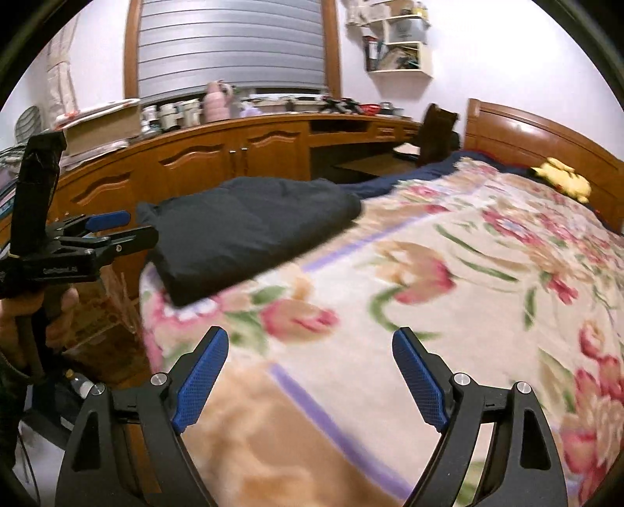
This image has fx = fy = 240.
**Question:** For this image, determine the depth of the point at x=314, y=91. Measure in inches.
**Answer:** Around 59 inches

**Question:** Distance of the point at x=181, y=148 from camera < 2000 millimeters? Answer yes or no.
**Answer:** Yes

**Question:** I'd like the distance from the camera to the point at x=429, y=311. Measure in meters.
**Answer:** Around 0.21 meters

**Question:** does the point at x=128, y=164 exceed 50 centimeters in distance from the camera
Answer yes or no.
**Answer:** Yes

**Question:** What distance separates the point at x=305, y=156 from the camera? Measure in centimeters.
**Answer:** Around 118 centimeters

